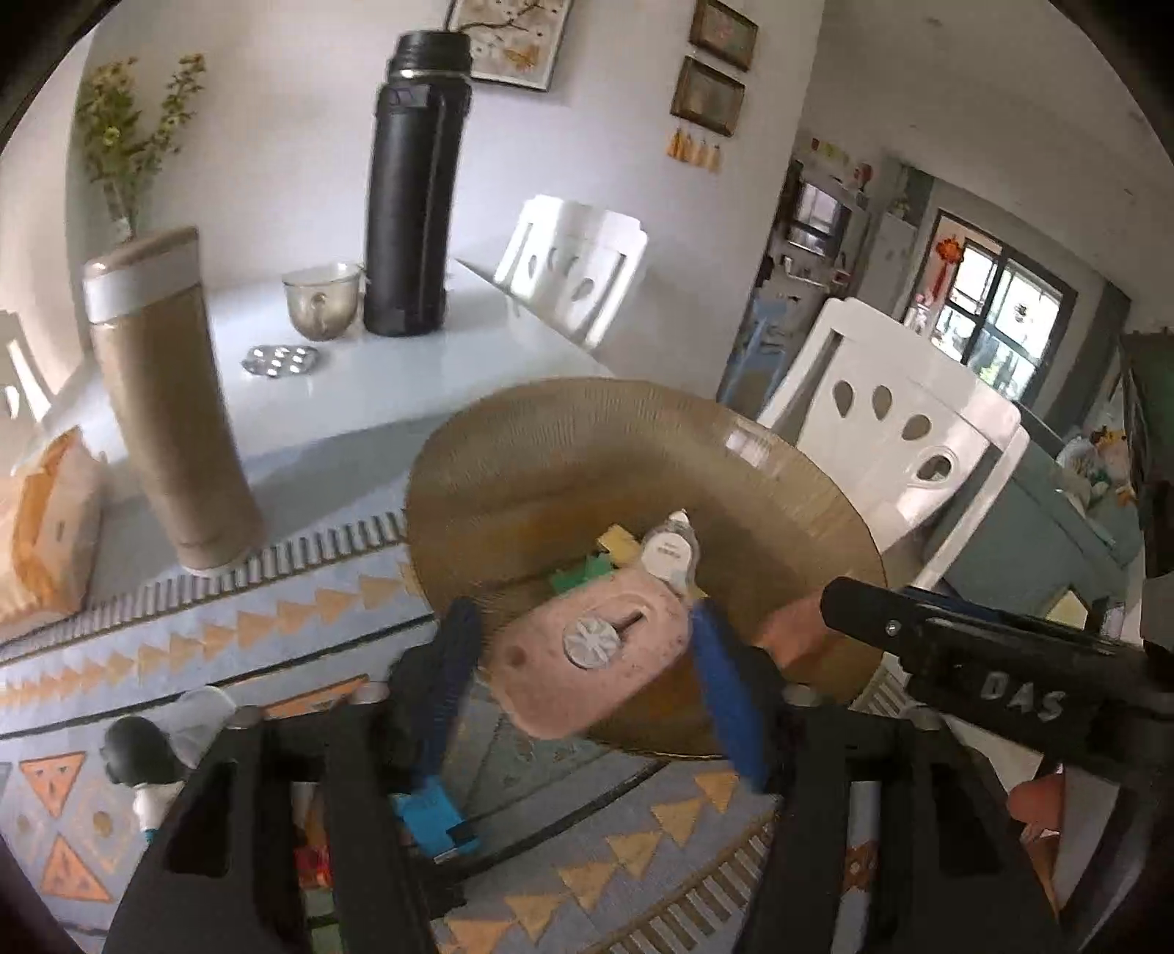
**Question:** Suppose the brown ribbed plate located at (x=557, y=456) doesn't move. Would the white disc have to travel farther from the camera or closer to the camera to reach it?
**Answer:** farther

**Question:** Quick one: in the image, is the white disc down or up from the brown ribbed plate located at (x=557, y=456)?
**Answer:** down

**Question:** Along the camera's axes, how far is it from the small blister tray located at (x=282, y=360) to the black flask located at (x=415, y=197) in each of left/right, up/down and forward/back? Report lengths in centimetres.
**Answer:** right: 15.8 cm, then up: 16.8 cm, then back: 2.4 cm

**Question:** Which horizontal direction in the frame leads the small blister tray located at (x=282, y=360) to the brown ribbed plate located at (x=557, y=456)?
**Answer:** right

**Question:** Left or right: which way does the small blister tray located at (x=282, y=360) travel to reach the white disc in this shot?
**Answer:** right

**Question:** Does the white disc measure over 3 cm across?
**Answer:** no

